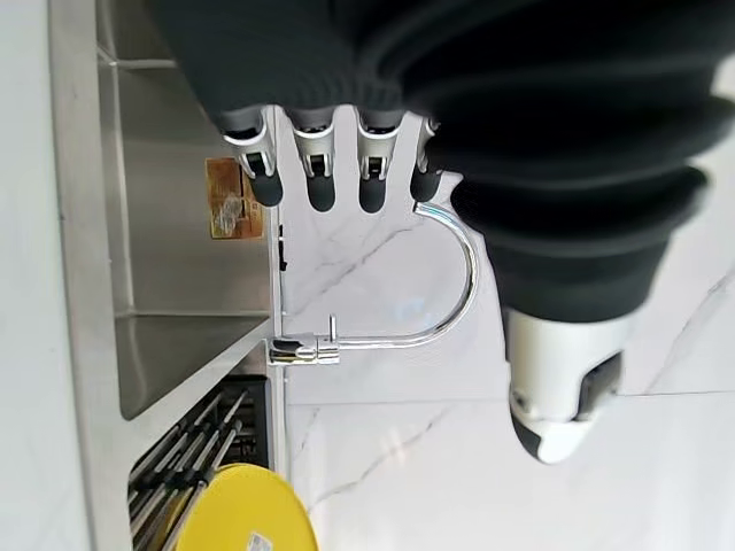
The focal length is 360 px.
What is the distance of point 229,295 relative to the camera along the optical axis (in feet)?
1.684

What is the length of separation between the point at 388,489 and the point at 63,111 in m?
0.680

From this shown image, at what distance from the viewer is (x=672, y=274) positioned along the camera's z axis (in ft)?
2.103

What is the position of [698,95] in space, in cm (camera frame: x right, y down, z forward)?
(4.1, -2.5, 4.5)

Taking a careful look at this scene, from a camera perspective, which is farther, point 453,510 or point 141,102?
point 453,510

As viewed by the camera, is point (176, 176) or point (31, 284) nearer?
point (31, 284)

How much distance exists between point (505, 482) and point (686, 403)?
1.196ft

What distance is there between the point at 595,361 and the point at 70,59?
5.25 inches

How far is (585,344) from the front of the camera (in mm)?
73

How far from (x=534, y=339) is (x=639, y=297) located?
20 mm

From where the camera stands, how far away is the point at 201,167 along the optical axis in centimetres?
51.1

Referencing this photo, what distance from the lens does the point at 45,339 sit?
0.101 meters

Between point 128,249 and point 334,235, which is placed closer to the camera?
point 128,249

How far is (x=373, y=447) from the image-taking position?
637 millimetres

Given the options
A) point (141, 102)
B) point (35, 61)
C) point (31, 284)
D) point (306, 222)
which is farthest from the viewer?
point (306, 222)

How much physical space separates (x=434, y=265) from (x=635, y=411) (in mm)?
456

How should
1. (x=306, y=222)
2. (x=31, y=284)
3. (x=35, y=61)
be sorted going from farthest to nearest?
(x=306, y=222), (x=31, y=284), (x=35, y=61)

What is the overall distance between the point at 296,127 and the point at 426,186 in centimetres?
9.7

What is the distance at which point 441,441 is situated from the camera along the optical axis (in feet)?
2.116

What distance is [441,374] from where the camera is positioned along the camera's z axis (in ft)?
2.108

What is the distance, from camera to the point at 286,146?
61.5 centimetres

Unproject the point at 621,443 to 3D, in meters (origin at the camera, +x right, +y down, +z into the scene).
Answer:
(0.457, 0.271, 0.655)

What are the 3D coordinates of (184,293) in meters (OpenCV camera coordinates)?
(-0.264, -0.003, 0.507)
